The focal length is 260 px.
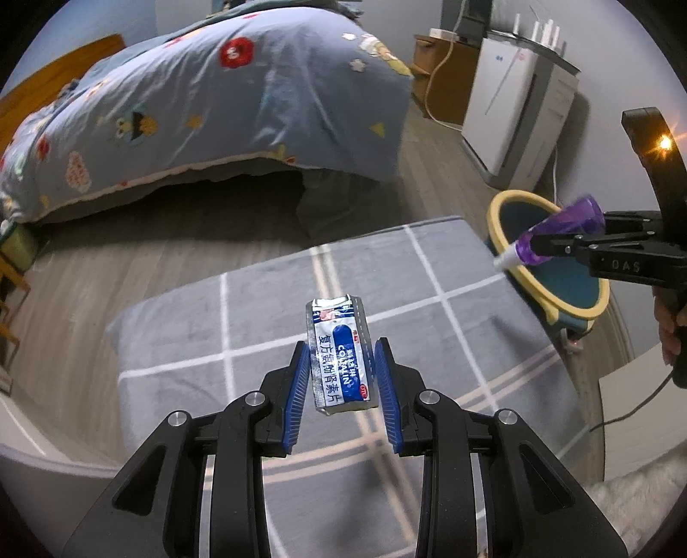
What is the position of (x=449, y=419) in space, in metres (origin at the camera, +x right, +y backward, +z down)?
(0.030, -0.064, 0.039)

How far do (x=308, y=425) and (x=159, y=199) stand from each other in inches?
36.50

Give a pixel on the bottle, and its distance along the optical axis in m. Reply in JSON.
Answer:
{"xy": [567, 230], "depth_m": 0.153}

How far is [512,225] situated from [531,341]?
10.11 inches

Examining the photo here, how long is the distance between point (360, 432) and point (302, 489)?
7.8cm

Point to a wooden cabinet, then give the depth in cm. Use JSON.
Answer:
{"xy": [442, 73], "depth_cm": 95.8}

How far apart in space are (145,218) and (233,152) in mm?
488

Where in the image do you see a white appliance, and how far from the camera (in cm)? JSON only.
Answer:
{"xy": [511, 112], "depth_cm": 60.1}

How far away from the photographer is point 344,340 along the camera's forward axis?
0.12 m

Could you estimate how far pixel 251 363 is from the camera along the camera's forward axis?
0.809ft

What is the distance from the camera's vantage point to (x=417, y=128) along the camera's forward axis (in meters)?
1.10

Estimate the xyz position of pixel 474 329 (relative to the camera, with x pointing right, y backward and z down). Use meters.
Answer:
(0.147, -0.271, 0.051)

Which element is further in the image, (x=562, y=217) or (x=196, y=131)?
(x=196, y=131)

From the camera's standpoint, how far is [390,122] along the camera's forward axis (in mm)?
441

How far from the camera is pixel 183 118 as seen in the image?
416 millimetres

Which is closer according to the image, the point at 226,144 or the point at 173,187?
the point at 226,144

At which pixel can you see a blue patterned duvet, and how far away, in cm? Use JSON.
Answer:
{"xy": [215, 107], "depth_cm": 41.0}

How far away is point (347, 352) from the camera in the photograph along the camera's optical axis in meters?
0.12

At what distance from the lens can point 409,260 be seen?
1.055 feet

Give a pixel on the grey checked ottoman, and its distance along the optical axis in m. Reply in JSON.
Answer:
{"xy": [258, 318], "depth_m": 0.274}

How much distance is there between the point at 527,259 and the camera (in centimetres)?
19.1

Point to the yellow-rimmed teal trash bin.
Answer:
[554,296]

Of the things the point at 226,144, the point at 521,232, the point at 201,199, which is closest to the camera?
the point at 521,232
